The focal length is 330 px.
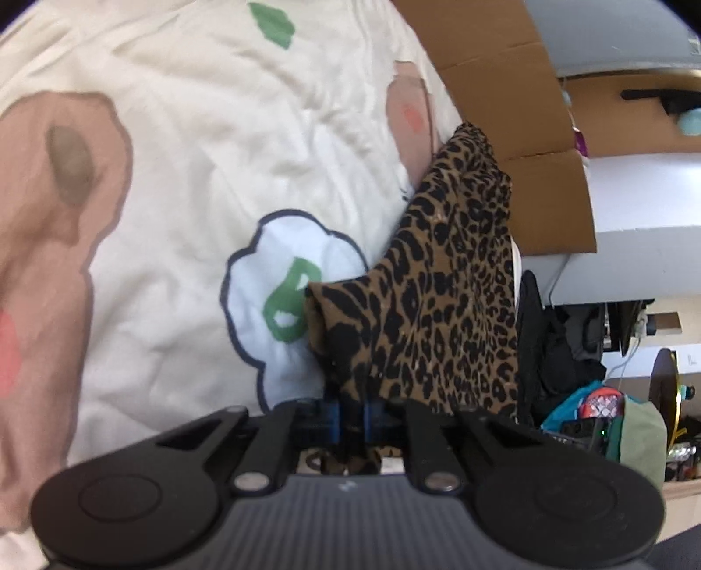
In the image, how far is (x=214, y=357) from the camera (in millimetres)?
123

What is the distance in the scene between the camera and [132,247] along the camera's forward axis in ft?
0.32

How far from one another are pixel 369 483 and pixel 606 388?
0.89m

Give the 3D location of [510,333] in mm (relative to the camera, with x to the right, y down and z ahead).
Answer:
(188, 29, 341)

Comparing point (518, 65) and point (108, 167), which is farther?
point (518, 65)

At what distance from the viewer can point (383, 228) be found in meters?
0.23

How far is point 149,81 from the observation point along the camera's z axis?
0.10 m

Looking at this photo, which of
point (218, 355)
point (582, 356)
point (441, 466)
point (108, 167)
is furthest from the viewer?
point (582, 356)

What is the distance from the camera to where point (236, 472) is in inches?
2.45

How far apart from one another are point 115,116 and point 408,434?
153mm

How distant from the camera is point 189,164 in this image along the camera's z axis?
0.12 m

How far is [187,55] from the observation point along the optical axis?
0.11m

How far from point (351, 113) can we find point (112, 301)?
21.3cm

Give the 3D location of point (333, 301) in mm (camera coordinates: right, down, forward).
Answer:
(-6, -3, 137)

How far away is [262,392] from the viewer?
14.1 centimetres

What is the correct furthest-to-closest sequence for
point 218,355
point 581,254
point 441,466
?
1. point 581,254
2. point 218,355
3. point 441,466

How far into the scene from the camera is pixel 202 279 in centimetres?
12.1

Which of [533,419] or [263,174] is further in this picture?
[533,419]

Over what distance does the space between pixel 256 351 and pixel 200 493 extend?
0.295 feet

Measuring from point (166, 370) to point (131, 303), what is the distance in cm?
2.8

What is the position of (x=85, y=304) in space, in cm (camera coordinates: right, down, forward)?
(-8.7, -0.1, 8.2)

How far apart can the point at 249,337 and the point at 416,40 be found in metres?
0.49

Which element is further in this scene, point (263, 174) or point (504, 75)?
point (504, 75)
